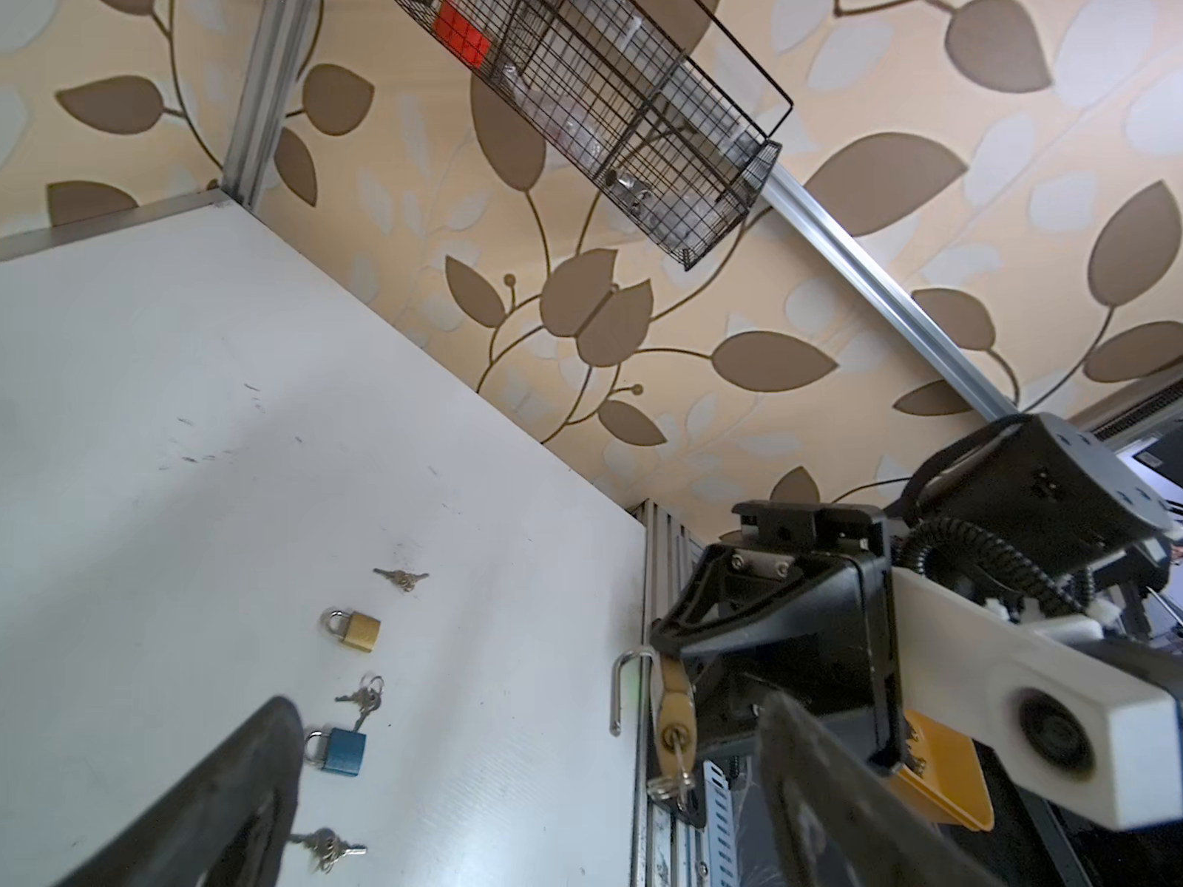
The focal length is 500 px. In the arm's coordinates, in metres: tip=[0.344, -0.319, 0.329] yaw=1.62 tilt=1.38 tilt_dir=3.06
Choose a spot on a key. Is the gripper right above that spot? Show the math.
Key: at (398, 577)
Spot straight below the gripper: below the picture
Gap right in the picture ≈ 0.053 m
Gap up in the picture ≈ 0.239 m
Picture right, in the arm's axes = (cos(yaw), sin(yaw)) = (cos(1.62), sin(1.62)) = (-0.049, 0.999)
Picture up, in the arm's axes = (-sin(yaw), cos(yaw)) = (-0.999, -0.049)
Move = gap right × picture right + gap up × picture up = 0.053 × (-0.049, 0.999) + 0.239 × (-0.999, -0.049) = (-0.241, 0.041) m
New position = tip + move = (0.344, -0.319) + (-0.241, 0.041) = (0.103, -0.278) m
Length of the move = √((-0.241)² + 0.041²) = 0.244 m
Lined up (within 0.02 m)? 0.244 ≥ 0.02, so no
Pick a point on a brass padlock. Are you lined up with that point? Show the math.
Brass padlock: at (354, 630)
Spot straight below the gripper: below the picture
Gap right in the picture ≈ 0.025 m
Gap up in the picture ≈ 0.177 m
Picture right, in the arm's axes = (cos(yaw), sin(yaw)) = (cos(1.62), sin(1.62)) = (-0.049, 0.999)
Picture up, in the arm's axes = (-sin(yaw), cos(yaw)) = (-0.999, -0.049)
Move = gap right × picture right + gap up × picture up = 0.025 × (-0.049, 0.999) + 0.177 × (-0.999, -0.049) = (-0.178, 0.016) m
New position = tip + move = (0.344, -0.319) + (-0.178, 0.016) = (0.166, -0.303) m
Length of the move = √((-0.178)² + 0.016²) = 0.179 m
Lined up (within 0.02 m)? 0.179 ≥ 0.02, so no
